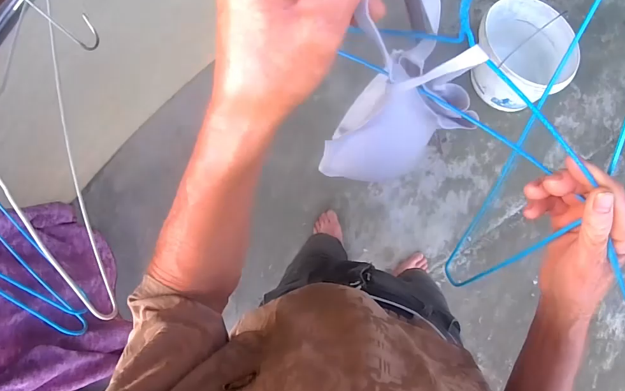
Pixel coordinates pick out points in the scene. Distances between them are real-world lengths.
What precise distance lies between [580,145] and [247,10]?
1.353 metres

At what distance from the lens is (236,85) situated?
0.629 ft

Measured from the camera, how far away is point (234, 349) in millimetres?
300

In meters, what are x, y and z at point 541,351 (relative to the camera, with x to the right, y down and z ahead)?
(0.209, 0.135, 0.290)

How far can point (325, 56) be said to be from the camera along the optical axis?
184mm

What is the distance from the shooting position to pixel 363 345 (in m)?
0.275

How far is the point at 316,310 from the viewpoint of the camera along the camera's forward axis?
1.155 ft

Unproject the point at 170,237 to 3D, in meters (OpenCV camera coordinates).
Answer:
(-0.107, 0.029, 0.279)

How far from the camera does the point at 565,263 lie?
0.248m

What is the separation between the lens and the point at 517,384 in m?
0.317

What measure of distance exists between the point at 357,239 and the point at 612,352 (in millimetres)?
1147

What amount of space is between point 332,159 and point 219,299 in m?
0.192

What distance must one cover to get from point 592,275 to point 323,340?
0.218 metres

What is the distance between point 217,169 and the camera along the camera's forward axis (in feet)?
0.741

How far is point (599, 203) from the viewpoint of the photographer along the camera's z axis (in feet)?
0.708

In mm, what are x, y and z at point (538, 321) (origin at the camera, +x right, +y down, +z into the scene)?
(207, 109, 300)
